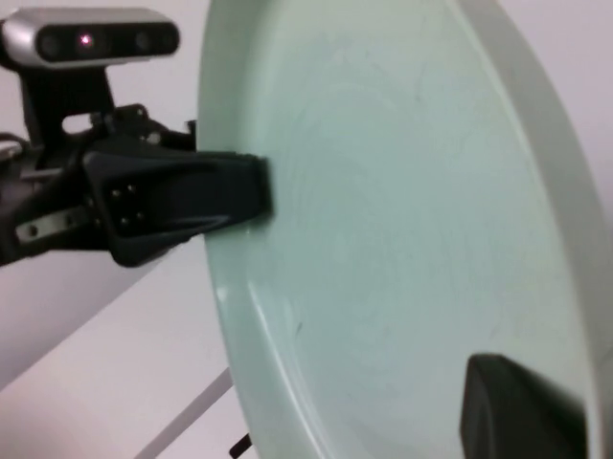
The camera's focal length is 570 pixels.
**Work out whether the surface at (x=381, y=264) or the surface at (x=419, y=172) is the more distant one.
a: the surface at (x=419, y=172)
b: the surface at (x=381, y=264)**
b: the surface at (x=381, y=264)

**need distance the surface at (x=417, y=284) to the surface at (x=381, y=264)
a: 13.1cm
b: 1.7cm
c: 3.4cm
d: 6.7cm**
b: 1.7cm

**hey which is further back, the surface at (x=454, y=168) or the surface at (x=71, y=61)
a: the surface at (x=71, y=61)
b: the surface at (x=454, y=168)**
a: the surface at (x=71, y=61)

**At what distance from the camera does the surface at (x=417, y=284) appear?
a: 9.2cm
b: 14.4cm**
b: 14.4cm

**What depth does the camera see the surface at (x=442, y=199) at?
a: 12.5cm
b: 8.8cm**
a: 12.5cm

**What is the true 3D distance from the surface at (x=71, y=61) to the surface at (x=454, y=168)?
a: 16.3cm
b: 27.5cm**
a: 16.3cm

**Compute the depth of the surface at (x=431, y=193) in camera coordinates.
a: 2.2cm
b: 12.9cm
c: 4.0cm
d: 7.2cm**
b: 12.9cm

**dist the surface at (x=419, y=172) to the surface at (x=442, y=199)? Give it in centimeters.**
1.0cm.

